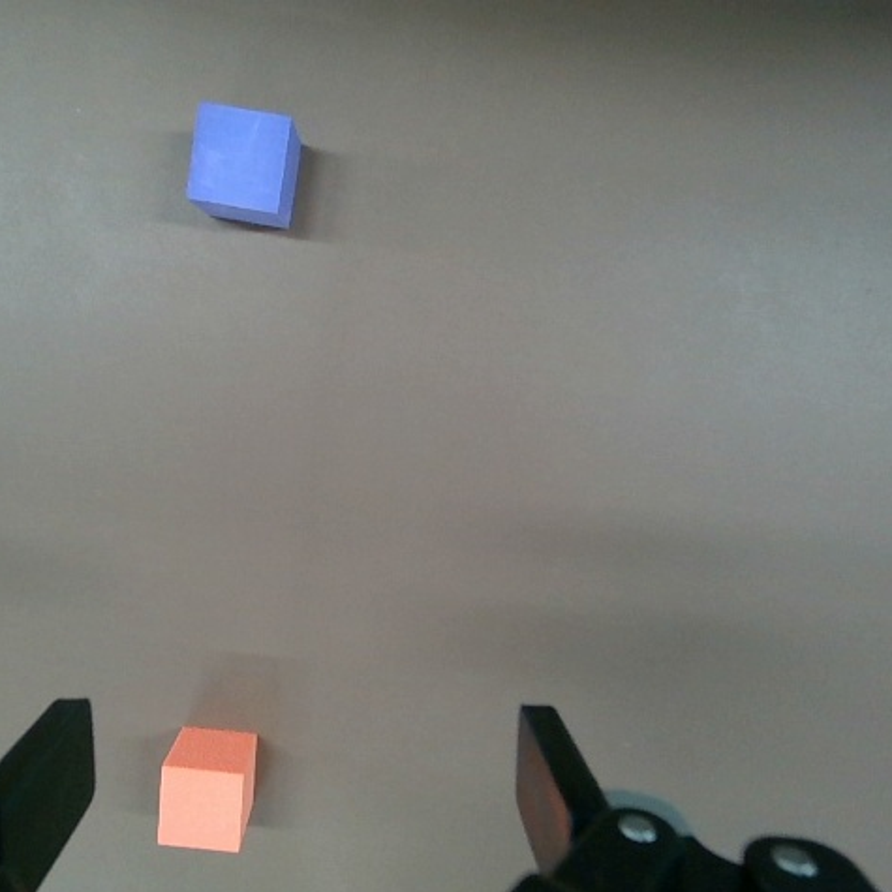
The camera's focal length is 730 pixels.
Are my finger tips less than 0.2 m off from the blue block located at x=245, y=164? Write 1 for yes and 0 for no.
0
Please say whether the orange block located at x=207, y=789 lies to the right of the robot's hand. Write 1 for yes and 0 for no.
0
To aim at the orange block located at x=207, y=789, must I shift up or down in what my camera sees?
Down.
